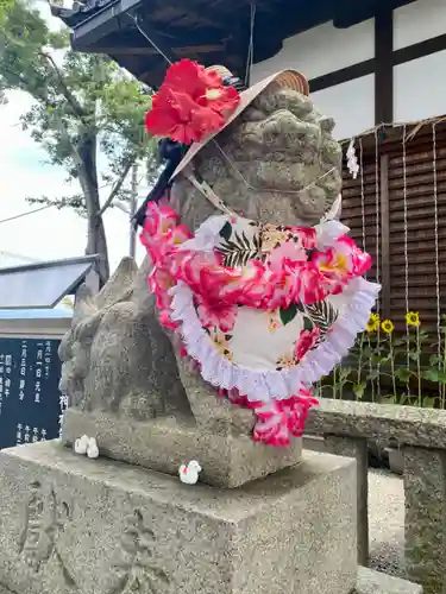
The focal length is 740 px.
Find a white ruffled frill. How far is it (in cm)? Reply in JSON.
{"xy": [272, 377], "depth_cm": 173.3}
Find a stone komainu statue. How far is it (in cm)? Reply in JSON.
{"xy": [252, 188], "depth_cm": 172.7}
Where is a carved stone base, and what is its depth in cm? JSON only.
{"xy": [181, 447], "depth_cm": 176.1}
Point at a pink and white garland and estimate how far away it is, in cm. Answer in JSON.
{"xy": [262, 289], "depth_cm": 168.1}
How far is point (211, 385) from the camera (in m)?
1.757
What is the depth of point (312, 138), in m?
1.705
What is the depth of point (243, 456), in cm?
171.4
